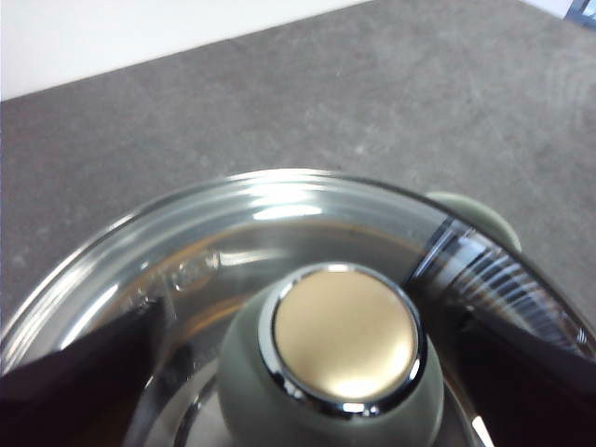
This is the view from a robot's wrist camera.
Operator: On which side, left or right, of the fingers is the lid at (209, 244)?
A) left
B) right
Robot: A) left
Operator: Given the gripper's current pointing direction, how far ahead of the fingertips is the lid at (209, 244)?
A) 8.0 cm
B) 17.5 cm
C) 3.7 cm
D) 38.4 cm
Robot: A) 8.0 cm
